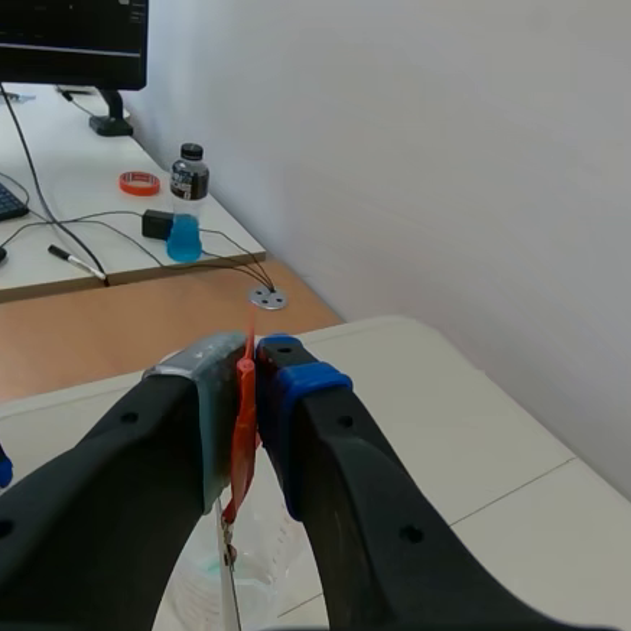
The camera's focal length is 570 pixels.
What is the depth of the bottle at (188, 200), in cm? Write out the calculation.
Actual size ≈ 23.4 cm
Opposite edges: (186, 262), (191, 144)
Size in the image = sqrt((191 - 186)^2 + (262 - 144)^2) = 118 px
Depth = focal length * actual size / size in the image = 570 * 23.4 / 118 = 113.0 cm
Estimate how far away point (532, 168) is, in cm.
70.9
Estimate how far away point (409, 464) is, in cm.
53.7
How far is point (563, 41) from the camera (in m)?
0.642
